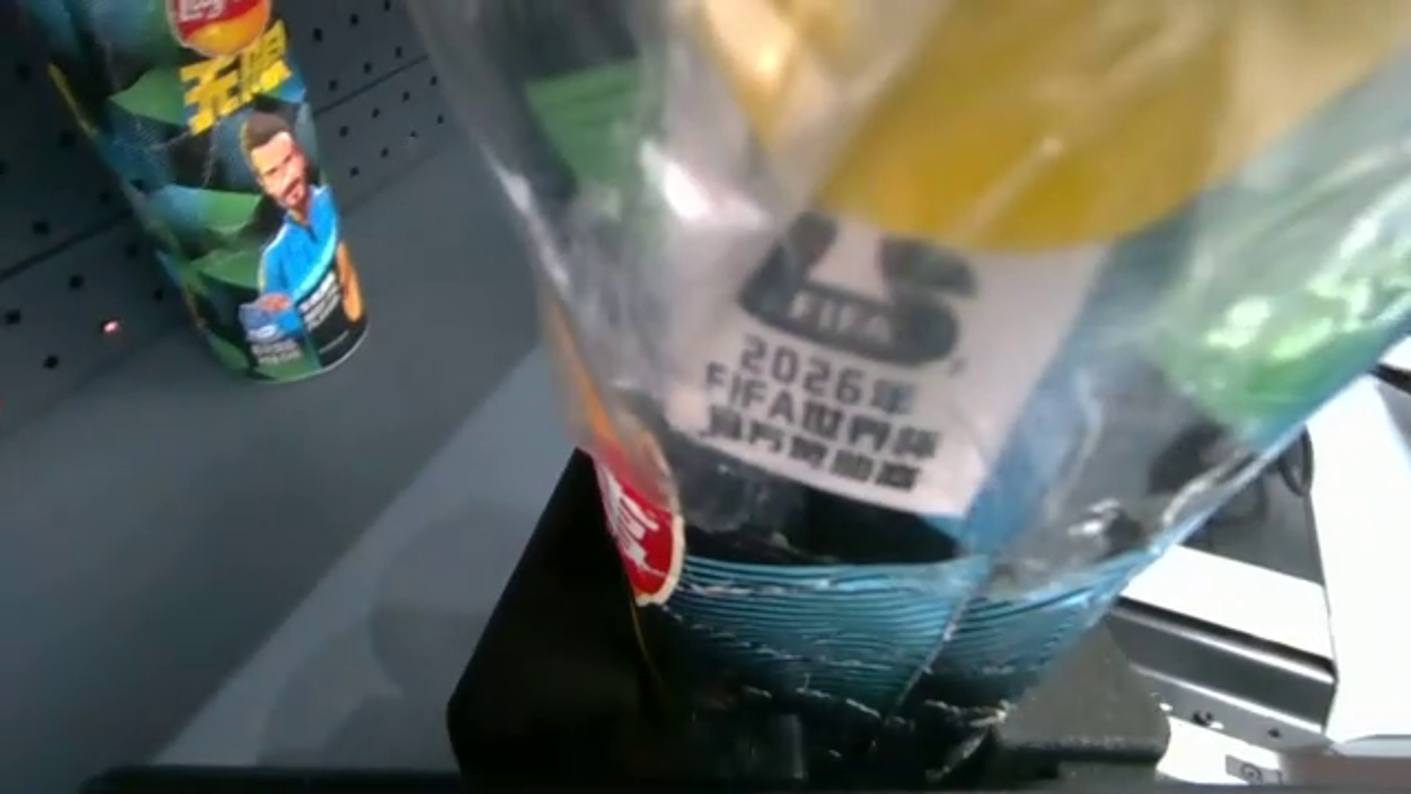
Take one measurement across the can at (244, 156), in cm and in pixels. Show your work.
Physical span ≈ 6.6 cm
Edge pixels: (132, 202), (313, 128)
Apparent span = √((313 − 132)² + (202 − 128)²) = 196 px
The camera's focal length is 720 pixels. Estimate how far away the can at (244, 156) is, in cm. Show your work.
Depth = focal length × physical span ÷ apparent span = 720 × 6.6 ÷ 196 = 24.2 cm
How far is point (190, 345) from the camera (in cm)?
32.2
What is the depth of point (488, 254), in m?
0.399
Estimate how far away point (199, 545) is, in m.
0.257
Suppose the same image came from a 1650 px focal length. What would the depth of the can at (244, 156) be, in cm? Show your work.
Depth = focal length × physical span ÷ apparent span = 1650 × 6.6 ÷ 196 = 55.6 cm
